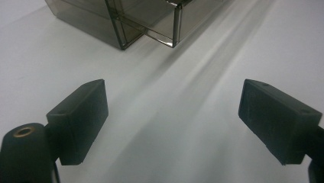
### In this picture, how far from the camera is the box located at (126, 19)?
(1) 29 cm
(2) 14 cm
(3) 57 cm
2

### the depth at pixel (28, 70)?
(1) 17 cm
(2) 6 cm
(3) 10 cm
1

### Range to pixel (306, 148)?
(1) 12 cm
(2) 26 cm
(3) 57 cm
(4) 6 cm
4

